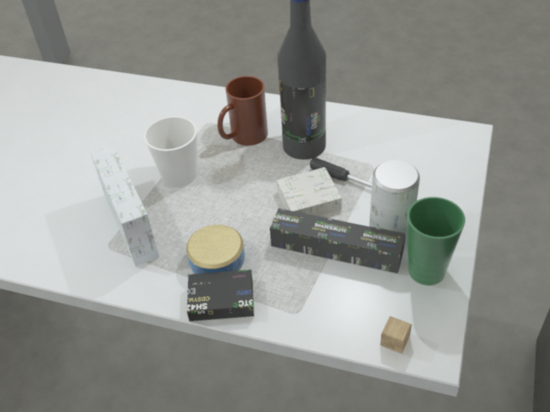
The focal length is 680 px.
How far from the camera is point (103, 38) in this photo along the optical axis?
2.63 metres

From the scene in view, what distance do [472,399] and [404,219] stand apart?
728 millimetres

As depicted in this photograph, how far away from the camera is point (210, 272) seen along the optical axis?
96.6cm

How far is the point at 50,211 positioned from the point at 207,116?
334 mm

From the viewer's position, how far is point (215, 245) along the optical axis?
38.89 inches

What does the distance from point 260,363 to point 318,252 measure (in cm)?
68.4

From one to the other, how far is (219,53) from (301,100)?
1528 millimetres

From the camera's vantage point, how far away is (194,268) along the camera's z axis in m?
0.98

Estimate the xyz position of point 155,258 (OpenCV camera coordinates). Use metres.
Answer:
(-0.181, 0.079, 1.020)

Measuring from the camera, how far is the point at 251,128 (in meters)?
1.16

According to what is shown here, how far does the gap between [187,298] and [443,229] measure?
37.1 cm

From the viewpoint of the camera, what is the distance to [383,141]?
117.9cm

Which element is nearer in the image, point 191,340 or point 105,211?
point 105,211

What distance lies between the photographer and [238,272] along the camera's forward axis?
964 millimetres

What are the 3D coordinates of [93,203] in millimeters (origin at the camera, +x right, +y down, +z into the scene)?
(-299, -4, 1112)

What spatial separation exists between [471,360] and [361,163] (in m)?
0.69

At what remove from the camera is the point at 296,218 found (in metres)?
1.00

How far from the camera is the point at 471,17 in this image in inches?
102.11

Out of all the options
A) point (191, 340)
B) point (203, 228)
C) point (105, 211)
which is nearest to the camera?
point (203, 228)

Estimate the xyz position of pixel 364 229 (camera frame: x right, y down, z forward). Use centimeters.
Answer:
(13.0, 3.4, 98.4)

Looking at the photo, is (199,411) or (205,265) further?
(199,411)

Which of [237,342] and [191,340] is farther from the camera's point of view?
[191,340]

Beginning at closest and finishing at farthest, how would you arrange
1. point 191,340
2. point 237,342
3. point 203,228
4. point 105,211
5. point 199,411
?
point 237,342 → point 203,228 → point 105,211 → point 199,411 → point 191,340
